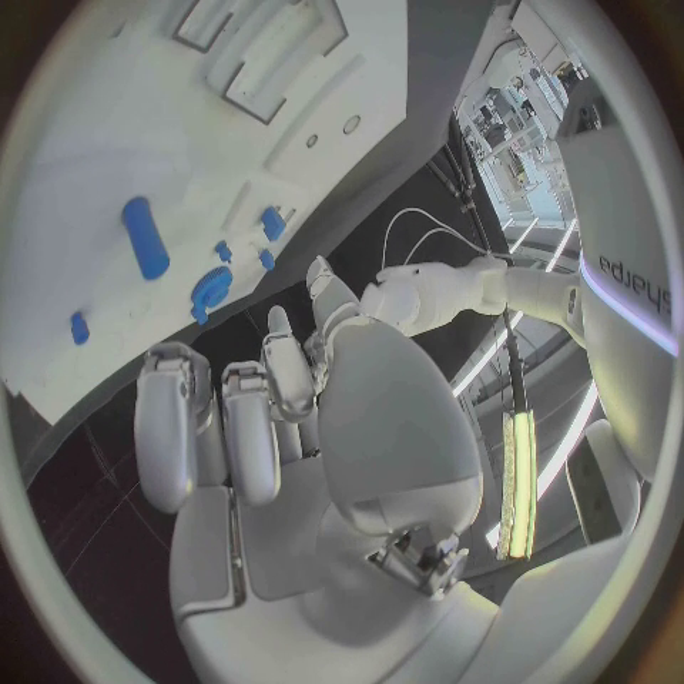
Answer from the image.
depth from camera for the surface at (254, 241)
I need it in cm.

23.6 centimeters

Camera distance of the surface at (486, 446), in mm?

1878 millimeters

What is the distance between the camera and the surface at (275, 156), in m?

0.131 meters

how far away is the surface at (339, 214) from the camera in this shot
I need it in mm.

415 millimeters

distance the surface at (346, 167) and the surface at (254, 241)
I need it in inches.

6.2 inches

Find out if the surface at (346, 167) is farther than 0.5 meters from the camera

no

